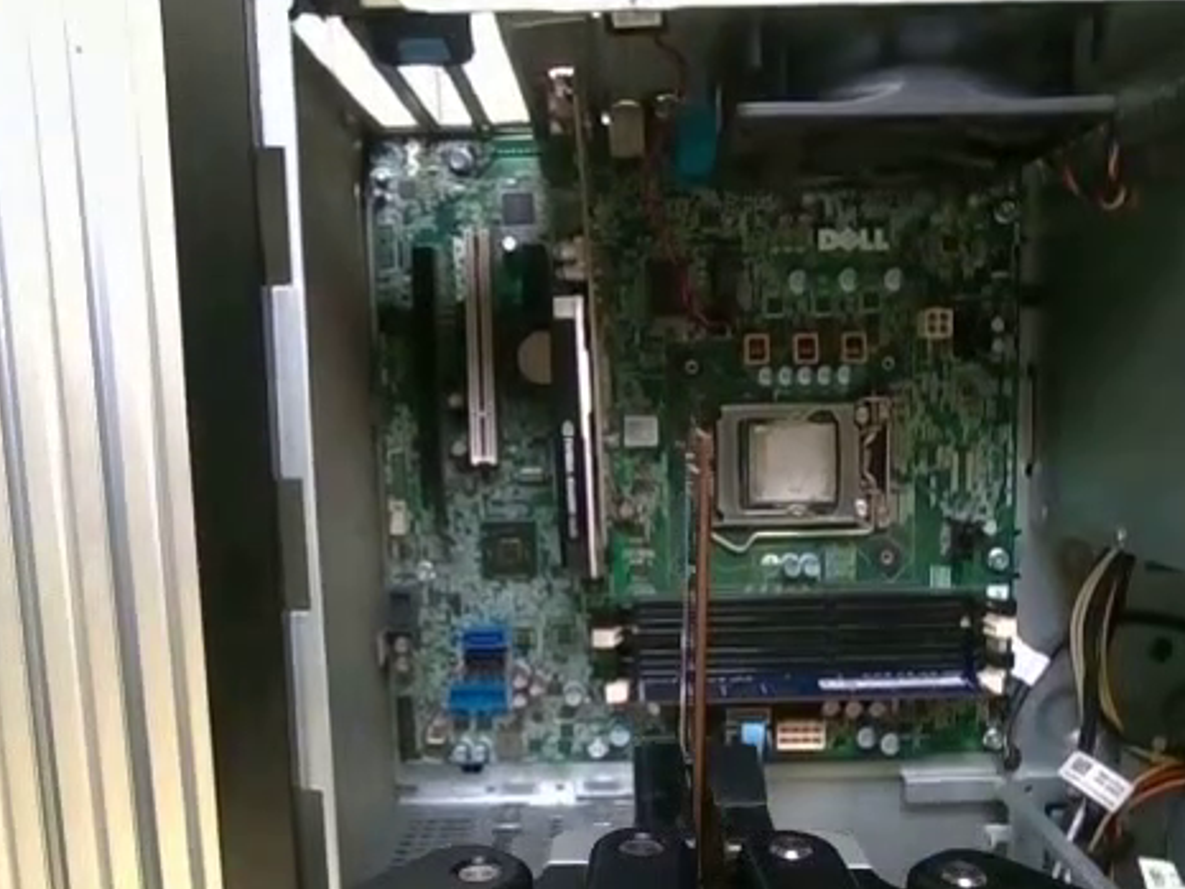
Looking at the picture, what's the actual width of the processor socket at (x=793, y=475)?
2.1 in.
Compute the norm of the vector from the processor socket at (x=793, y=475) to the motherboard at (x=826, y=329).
2.2 in.
